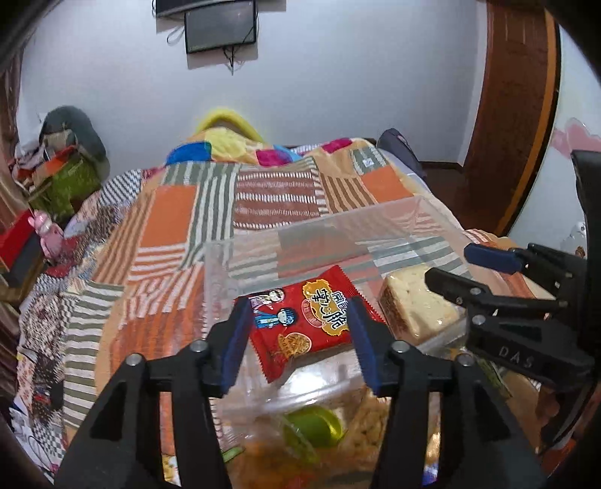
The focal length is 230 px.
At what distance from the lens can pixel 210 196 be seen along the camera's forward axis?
1.563 ft

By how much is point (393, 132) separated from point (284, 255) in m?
1.576

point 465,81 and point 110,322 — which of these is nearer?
point 110,322

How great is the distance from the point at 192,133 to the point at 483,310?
5.011 feet

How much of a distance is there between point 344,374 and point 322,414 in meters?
0.055

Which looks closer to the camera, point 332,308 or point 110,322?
point 332,308

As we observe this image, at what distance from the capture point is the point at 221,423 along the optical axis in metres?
0.151

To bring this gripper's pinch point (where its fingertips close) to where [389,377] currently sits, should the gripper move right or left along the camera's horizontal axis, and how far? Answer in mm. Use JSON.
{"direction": "right", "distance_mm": 30}

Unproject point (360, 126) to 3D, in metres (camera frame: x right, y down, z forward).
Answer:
(0.410, -0.810, 1.428)

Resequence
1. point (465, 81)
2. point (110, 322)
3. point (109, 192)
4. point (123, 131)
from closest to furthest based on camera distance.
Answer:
point (110, 322), point (109, 192), point (123, 131), point (465, 81)

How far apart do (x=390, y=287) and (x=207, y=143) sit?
2.138ft

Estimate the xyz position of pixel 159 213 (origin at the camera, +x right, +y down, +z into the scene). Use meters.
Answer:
(-0.318, -0.065, 0.446)

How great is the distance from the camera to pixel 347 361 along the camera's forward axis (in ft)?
0.612

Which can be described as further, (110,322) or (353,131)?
(353,131)

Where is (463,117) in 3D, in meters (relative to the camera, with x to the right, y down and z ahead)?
(1.446, -1.124, 1.455)

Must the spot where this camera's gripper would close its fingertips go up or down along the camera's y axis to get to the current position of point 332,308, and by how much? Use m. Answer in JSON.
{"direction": "down", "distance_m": 0.025}

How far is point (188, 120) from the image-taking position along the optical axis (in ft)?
3.724

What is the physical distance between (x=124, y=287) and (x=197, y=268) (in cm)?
17.4

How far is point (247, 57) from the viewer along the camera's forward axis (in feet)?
3.181

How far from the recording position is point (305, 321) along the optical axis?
19.5 cm

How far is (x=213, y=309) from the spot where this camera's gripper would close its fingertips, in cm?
7.3

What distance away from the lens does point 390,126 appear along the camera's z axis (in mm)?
1463

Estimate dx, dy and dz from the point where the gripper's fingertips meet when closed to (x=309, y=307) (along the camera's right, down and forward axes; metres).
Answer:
(0.008, 0.024, 0.075)

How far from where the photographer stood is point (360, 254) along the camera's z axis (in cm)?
27.8

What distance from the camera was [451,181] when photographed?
5.559 feet

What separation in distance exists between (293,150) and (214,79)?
0.803 m

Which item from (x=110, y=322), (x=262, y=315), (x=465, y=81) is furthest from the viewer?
(x=465, y=81)
